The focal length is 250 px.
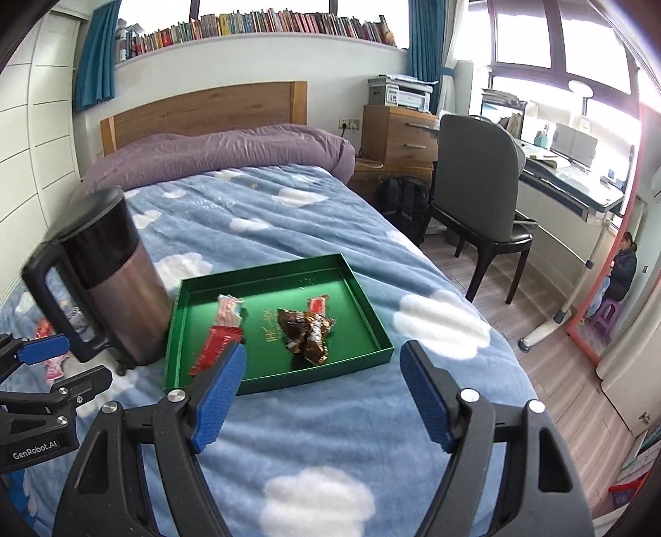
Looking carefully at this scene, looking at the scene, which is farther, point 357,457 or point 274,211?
point 274,211

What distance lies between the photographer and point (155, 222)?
2.100 feet

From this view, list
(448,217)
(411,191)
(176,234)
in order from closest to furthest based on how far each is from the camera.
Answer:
(176,234) → (448,217) → (411,191)

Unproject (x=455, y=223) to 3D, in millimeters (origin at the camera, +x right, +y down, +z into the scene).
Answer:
(543, -218, 923)

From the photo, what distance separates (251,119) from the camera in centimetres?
145.0

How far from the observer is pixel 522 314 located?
1071mm

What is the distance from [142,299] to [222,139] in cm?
114.0

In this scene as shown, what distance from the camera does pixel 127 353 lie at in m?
0.27

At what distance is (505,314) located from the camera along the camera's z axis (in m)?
1.08

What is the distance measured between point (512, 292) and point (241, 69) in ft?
7.16

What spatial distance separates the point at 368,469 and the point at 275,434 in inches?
4.29

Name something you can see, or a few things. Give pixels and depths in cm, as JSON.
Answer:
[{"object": "grey chair", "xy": [475, 178], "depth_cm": 77.1}]

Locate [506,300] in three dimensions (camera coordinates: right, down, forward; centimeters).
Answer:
(102.1, 13.3, 114.5)

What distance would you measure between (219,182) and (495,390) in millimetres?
1062

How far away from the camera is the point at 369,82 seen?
149.9 centimetres

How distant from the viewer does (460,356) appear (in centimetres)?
31.8

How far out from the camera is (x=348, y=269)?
42.9 cm

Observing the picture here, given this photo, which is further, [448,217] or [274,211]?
[448,217]
